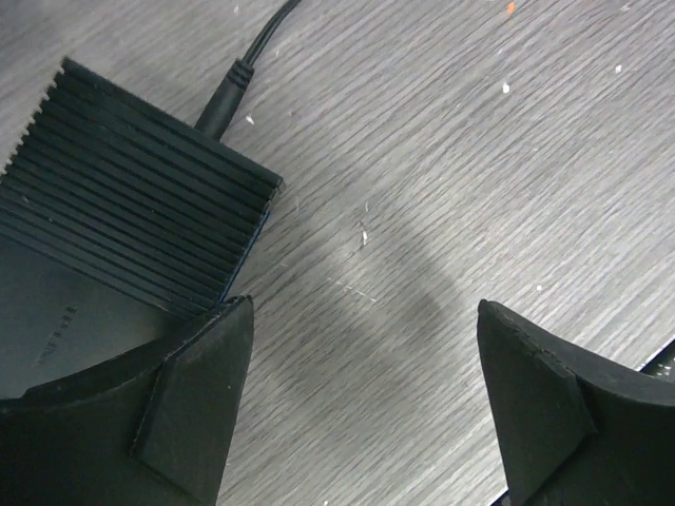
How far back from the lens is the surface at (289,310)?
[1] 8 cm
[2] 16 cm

[2] 16 cm

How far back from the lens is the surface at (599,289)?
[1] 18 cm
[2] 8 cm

[1] 18 cm

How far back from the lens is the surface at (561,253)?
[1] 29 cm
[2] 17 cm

[2] 17 cm

